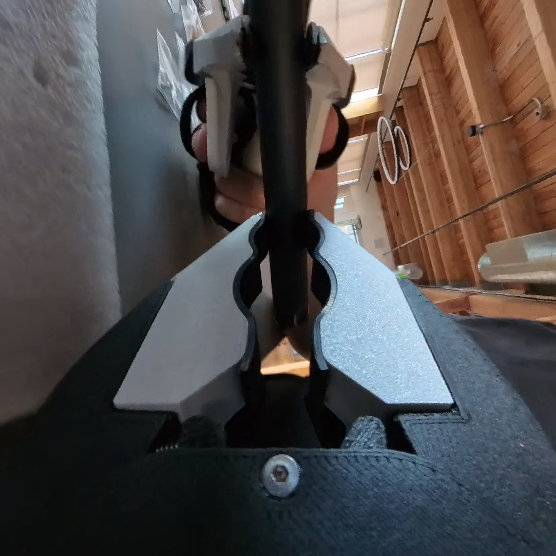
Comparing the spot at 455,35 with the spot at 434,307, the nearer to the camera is the spot at 434,307.
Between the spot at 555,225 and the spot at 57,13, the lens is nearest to the spot at 57,13.
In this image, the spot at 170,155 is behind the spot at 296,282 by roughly 44mm.
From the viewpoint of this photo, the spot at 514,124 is 3336mm away.
